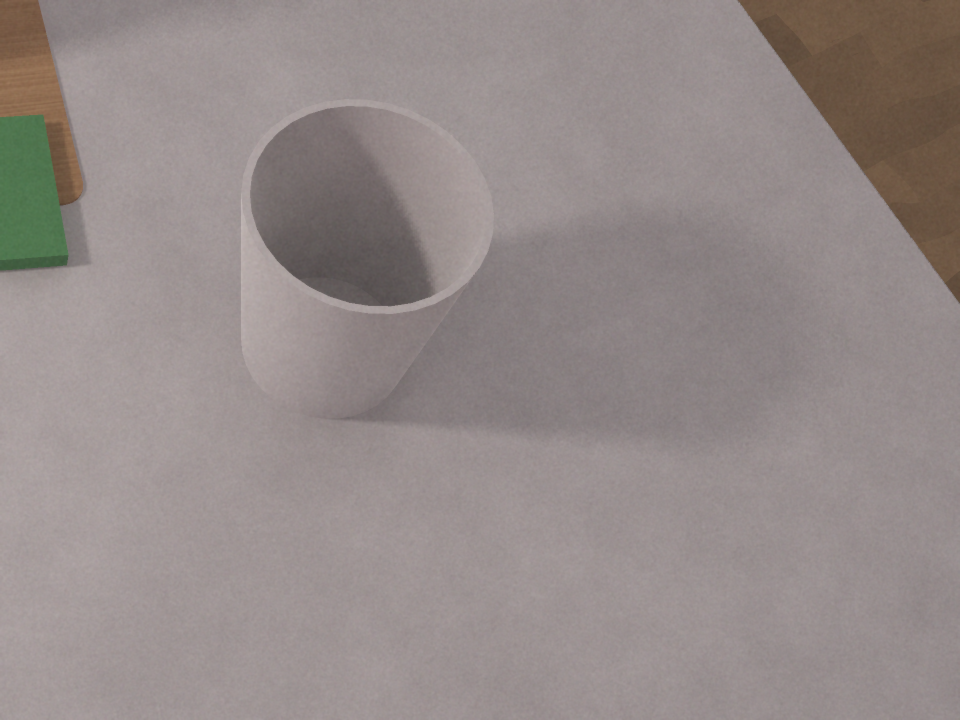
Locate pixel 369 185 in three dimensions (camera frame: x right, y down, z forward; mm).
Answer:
(-41, -64, 1020)

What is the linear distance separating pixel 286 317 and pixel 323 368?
0.103ft

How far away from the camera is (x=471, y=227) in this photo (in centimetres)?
98.8

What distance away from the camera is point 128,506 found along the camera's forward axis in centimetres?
99.9

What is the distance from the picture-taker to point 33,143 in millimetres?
1058

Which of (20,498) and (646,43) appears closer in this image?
(20,498)

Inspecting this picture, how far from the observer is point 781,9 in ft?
7.076

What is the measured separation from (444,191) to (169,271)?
0.119 m

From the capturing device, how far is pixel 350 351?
97.6 centimetres

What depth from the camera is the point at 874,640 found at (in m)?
1.036

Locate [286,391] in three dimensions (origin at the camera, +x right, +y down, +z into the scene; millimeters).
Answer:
(-71, 12, 1020)

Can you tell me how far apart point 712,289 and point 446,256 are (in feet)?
0.455

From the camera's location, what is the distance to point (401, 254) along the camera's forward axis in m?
1.037

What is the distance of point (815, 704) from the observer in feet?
3.336

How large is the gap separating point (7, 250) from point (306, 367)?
12.7 centimetres

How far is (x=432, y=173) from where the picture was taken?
1002 mm

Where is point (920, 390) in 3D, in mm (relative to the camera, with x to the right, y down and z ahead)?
(174, 12, 1098)

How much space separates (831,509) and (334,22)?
0.282m

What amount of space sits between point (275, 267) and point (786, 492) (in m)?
0.233
